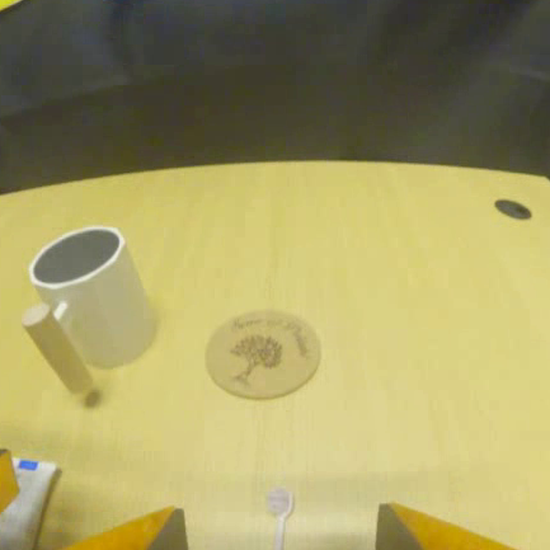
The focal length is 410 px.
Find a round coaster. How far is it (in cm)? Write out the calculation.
Location: (266, 342)
Opposite edges: (206, 355), (319, 355)
Apparent size = 319 - 206 = 113 px
True size ≈ 9.3 cm
Depth = focal length · true size / apparent size = 410 · 9.3 / 113 = 33.7 cm
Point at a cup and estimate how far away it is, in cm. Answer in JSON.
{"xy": [85, 278], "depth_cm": 25.8}
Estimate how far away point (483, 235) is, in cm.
44.6
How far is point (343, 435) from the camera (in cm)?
27.8
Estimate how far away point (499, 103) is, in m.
0.47
